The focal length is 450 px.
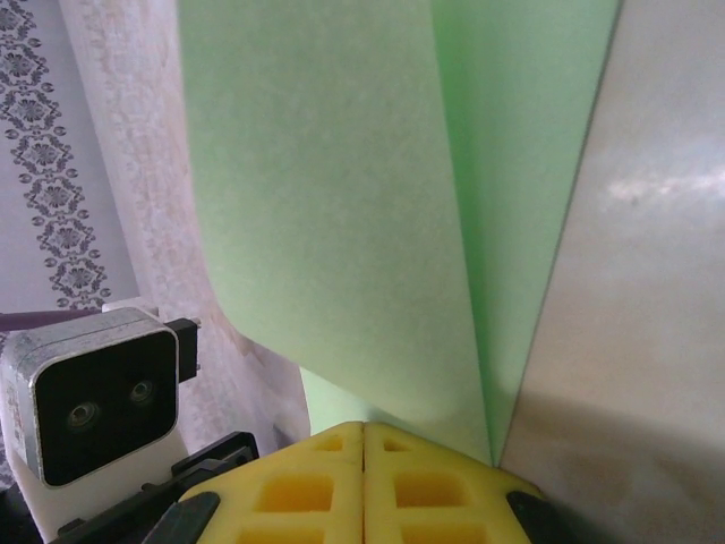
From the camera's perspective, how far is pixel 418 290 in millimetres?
68

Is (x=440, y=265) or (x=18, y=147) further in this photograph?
(x=18, y=147)

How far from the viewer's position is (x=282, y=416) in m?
0.17

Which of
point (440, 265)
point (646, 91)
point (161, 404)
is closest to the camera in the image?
point (646, 91)

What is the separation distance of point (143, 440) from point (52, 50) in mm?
691

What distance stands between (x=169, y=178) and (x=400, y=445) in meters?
0.21

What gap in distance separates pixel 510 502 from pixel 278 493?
36mm

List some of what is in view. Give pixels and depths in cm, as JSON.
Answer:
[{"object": "paper", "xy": [341, 204], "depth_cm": 6.9}]

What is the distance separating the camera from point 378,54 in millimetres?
60

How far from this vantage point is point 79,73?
566 mm

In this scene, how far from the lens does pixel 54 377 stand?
4.61 inches

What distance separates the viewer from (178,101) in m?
0.18

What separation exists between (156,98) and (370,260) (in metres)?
0.20

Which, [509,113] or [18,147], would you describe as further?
[18,147]

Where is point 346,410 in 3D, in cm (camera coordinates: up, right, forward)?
(-3.2, -0.4, 10.6)

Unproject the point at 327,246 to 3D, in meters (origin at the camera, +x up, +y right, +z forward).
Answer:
(0.005, -0.006, 0.073)

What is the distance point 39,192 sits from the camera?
2.011 feet

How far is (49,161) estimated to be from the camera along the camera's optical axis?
61.6cm
